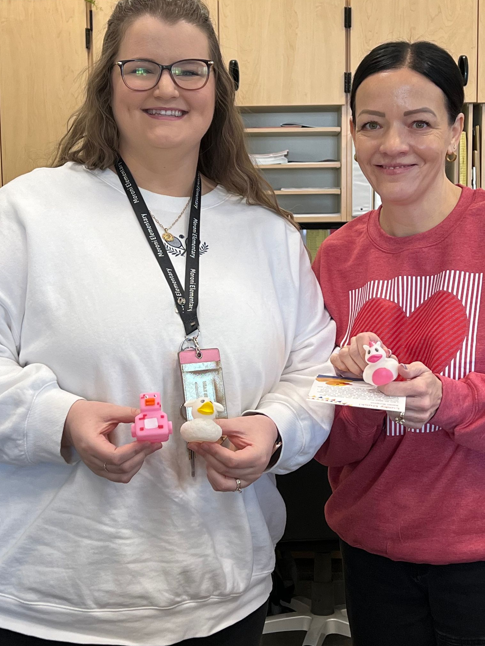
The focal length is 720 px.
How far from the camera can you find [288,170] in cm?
406

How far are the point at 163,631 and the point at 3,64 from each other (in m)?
3.23

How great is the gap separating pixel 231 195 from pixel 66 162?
30cm

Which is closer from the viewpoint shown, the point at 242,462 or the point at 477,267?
the point at 242,462

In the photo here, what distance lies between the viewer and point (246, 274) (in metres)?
1.24

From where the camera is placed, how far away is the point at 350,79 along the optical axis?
354cm

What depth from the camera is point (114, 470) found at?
1040 mm

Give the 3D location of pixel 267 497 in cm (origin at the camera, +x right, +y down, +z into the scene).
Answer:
(4, 31, 128)

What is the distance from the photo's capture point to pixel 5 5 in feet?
11.6

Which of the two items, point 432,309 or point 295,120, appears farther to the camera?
point 295,120

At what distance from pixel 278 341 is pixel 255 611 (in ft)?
1.49

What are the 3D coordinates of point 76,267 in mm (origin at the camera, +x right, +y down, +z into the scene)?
(-261, -87, 1129)

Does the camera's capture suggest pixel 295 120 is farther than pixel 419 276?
Yes

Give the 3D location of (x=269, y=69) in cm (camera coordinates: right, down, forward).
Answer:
(14, -128, 357)

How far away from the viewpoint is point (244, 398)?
119 cm

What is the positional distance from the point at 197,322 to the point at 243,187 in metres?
0.33

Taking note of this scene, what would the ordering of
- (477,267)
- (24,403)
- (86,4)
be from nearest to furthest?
(24,403) → (477,267) → (86,4)

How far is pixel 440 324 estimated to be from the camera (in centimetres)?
128

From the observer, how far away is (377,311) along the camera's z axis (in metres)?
1.34

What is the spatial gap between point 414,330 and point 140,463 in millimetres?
557

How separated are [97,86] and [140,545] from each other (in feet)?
2.55

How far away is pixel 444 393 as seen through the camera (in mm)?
1163

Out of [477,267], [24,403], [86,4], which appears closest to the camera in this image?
[24,403]
